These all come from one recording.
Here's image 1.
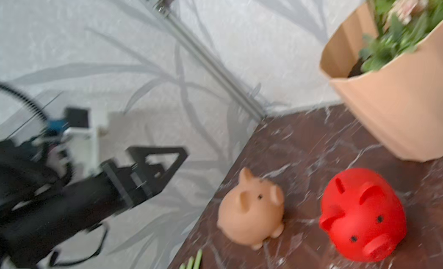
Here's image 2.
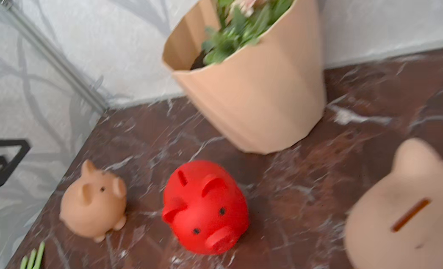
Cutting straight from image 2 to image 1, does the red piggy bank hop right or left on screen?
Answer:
right
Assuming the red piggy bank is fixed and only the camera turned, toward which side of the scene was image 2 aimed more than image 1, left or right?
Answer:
right
